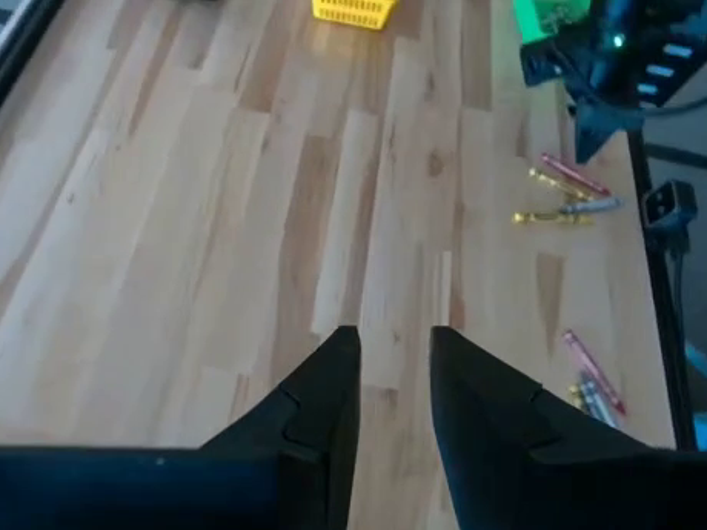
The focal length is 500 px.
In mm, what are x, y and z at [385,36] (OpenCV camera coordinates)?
(41, -300, 649)

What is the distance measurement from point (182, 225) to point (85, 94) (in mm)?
200

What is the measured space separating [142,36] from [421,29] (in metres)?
0.355

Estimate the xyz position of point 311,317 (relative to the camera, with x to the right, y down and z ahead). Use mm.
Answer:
(-40, 50, 472)

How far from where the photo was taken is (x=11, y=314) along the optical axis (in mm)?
433

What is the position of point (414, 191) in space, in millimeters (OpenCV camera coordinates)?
(67, -81, 550)

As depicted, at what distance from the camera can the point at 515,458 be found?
0.203ft

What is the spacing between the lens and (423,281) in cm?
50.4

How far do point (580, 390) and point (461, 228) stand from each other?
0.200m

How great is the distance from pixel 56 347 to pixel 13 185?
179 mm

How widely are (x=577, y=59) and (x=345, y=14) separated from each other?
29.4cm

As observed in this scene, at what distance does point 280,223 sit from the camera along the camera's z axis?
0.510 meters

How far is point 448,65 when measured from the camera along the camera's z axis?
64.3cm

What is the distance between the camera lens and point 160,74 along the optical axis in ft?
1.871

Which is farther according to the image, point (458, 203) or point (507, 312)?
point (458, 203)

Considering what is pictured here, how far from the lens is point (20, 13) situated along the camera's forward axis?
0.563m

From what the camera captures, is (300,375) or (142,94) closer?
(300,375)

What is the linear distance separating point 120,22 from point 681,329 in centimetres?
72.8

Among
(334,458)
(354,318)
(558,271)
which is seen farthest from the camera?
(558,271)

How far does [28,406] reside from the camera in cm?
40.5

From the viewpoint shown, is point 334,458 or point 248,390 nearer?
point 334,458

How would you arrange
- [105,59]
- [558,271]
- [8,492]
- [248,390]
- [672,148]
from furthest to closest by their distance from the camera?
[672,148] → [105,59] → [558,271] → [248,390] → [8,492]

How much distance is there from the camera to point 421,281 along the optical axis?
504 mm
